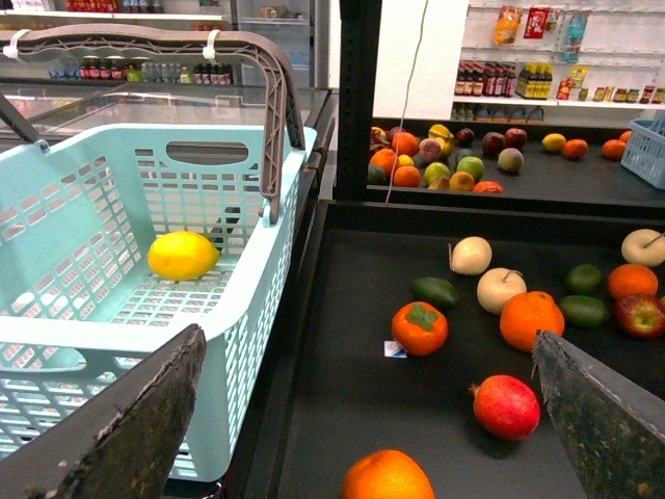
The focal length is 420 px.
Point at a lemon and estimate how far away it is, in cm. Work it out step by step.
Location: (184, 255)
Endpoints: (147, 261), (218, 249)
Size in pixels = √((218 - 147)² + (261 - 249)²) = 72 px
Physical size ≈ 8.7 cm
Distance from the camera = focal length · physical size / size in pixels = 420 · 8.7 / 72 = 50.7 cm
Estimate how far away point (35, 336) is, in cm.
18.9
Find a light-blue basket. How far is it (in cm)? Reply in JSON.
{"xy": [62, 344], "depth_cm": 18.6}
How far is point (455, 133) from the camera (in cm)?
171.7
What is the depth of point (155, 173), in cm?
53.4
